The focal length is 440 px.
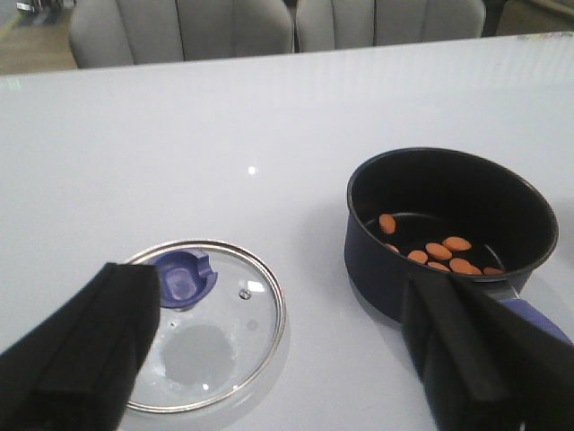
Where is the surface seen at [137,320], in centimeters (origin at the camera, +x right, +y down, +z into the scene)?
(-3.0, 2.5, 8.9)

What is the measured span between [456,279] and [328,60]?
799 millimetres

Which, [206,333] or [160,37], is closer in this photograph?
[206,333]

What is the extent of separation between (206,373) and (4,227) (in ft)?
0.950

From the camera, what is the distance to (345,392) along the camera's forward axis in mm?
337

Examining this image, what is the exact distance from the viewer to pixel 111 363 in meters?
0.076

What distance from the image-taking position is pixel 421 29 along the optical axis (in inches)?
46.03

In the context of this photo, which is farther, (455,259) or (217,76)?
(217,76)

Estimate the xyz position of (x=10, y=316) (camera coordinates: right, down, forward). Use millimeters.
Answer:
(-242, 105, 386)

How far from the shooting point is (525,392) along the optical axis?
2.85 inches

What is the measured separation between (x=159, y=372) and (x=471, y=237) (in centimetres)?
32.0

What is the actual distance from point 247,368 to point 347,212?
212 millimetres

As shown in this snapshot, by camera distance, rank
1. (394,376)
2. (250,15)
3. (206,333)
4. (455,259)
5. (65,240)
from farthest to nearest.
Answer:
(250,15), (65,240), (455,259), (206,333), (394,376)

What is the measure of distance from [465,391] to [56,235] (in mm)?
474

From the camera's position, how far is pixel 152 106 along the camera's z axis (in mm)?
690

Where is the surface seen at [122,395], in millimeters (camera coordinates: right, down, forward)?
(-30, 37, 81)

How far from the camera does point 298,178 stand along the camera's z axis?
549 mm

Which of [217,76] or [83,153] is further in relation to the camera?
[217,76]

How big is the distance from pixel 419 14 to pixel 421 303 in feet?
3.967

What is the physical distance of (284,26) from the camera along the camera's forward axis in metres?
1.023

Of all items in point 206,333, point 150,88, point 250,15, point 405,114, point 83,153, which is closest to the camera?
point 206,333

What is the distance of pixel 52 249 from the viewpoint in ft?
1.475

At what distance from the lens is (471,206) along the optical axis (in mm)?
445
